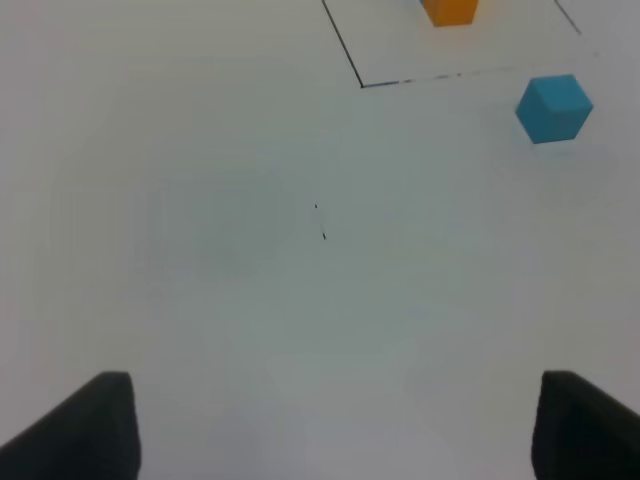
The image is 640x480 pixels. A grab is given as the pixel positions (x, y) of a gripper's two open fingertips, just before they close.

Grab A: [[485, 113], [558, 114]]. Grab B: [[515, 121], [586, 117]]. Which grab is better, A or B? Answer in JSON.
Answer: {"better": "B", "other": "finger_hits_object"}

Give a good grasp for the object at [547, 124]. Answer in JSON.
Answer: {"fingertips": [[514, 130], [594, 119]]}

